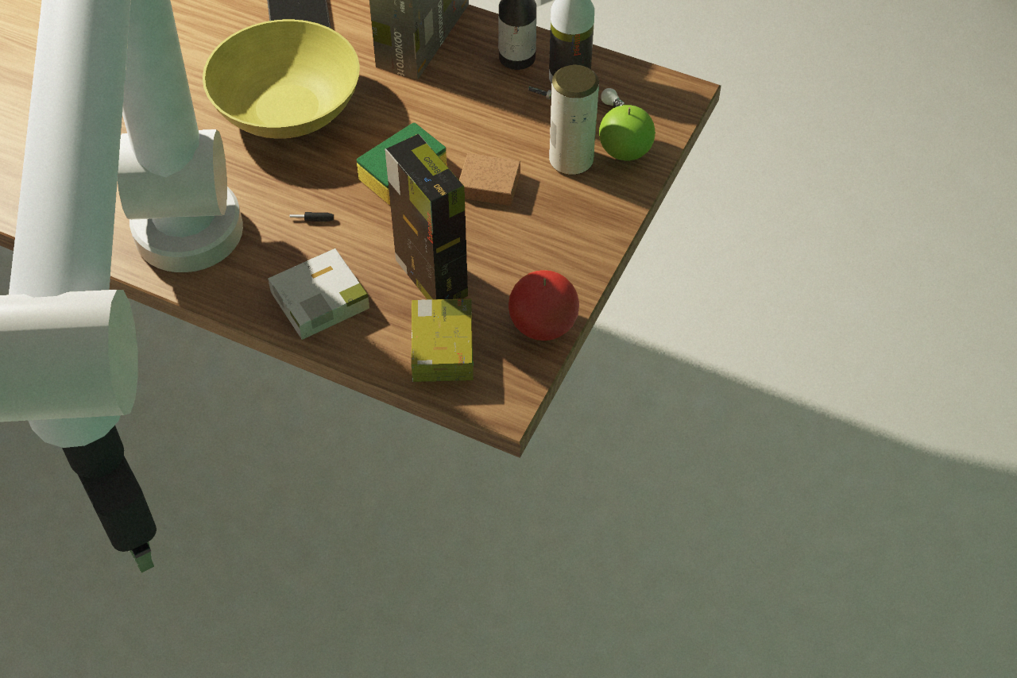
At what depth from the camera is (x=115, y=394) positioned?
102.2cm

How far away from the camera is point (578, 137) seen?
5.385 ft

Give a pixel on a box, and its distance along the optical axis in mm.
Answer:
(427, 219), 1457 mm

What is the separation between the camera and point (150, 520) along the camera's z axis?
3.851ft

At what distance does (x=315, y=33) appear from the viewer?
5.807ft

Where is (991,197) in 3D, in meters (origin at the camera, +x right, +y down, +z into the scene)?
(0.926, -0.272, 2.723)

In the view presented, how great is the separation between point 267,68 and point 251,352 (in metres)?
0.818

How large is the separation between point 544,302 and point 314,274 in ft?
0.871

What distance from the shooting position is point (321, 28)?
1.761 metres

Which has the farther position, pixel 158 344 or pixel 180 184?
pixel 158 344

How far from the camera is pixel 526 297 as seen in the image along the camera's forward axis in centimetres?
150.3

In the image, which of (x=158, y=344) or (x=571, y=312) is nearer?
(x=571, y=312)

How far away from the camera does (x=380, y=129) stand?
5.711 feet

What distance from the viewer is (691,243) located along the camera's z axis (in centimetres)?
265.3

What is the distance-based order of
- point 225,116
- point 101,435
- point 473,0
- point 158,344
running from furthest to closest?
1. point 473,0
2. point 158,344
3. point 225,116
4. point 101,435

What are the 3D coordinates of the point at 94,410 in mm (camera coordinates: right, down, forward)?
(-302, 52, 1033)

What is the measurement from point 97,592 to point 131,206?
91.0 cm

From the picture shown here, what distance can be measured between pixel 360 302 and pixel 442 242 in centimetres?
13.3
